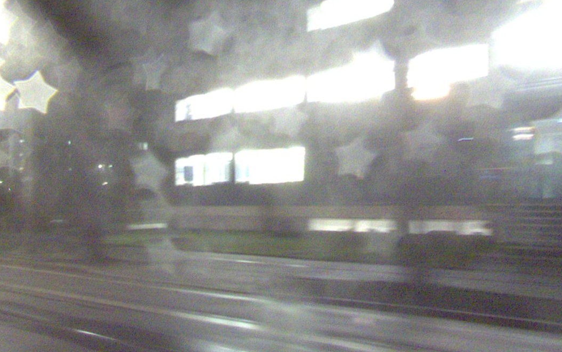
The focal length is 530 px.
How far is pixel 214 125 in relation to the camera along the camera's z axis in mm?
26936

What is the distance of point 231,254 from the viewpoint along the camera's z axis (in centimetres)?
1483

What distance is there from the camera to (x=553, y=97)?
1765 cm

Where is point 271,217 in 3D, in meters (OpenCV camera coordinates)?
(-0.51, 1.89, 25.06)

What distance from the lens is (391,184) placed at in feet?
72.7

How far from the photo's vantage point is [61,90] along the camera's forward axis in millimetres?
14265

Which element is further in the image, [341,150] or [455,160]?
[341,150]

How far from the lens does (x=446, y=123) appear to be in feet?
68.7

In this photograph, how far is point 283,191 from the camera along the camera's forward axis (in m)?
24.8

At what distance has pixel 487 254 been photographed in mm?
13712

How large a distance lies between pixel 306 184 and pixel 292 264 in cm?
1165

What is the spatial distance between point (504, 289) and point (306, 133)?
13554 millimetres

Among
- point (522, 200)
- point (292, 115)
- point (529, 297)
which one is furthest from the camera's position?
point (292, 115)

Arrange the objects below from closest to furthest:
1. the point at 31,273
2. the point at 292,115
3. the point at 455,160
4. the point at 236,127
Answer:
the point at 31,273
the point at 455,160
the point at 292,115
the point at 236,127

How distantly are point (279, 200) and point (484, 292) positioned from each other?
16734 millimetres

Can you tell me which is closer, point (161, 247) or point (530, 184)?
point (161, 247)

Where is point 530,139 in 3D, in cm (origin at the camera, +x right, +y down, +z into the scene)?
(759, -109, 1806)

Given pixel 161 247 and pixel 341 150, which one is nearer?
pixel 161 247

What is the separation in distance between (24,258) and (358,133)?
14.1 metres

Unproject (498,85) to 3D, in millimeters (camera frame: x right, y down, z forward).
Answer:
(6780, -2787, 18425)

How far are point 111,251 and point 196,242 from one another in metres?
3.01

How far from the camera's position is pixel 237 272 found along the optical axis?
37.8ft

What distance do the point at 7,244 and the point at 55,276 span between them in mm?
8291
